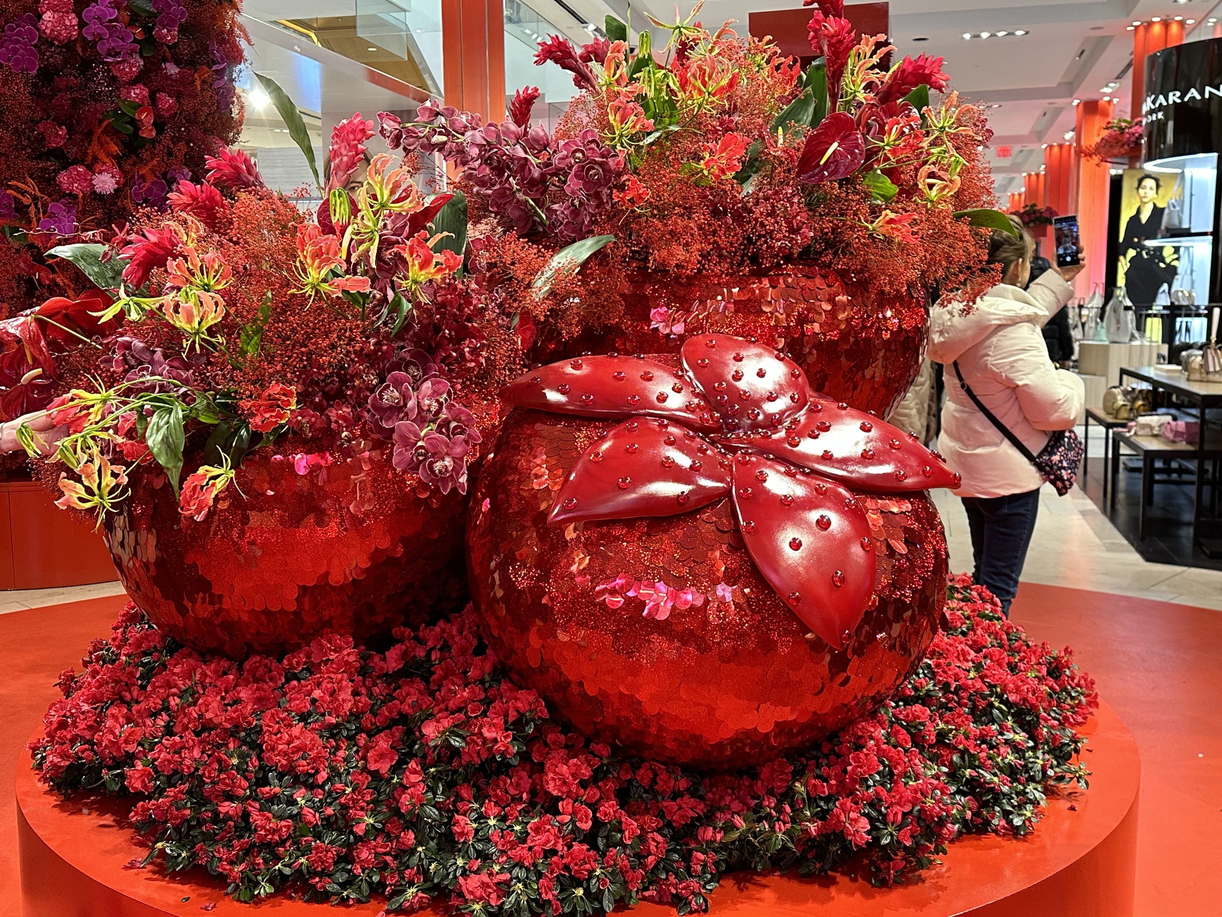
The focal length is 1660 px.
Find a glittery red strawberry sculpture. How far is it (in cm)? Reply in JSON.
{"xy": [703, 552], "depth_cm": 286.0}
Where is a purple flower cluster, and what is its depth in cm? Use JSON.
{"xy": [517, 166], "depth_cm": 334.8}
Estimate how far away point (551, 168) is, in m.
3.322
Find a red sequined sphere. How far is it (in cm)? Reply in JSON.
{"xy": [691, 608], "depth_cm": 282.6}
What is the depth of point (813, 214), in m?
3.392
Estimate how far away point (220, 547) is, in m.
3.101
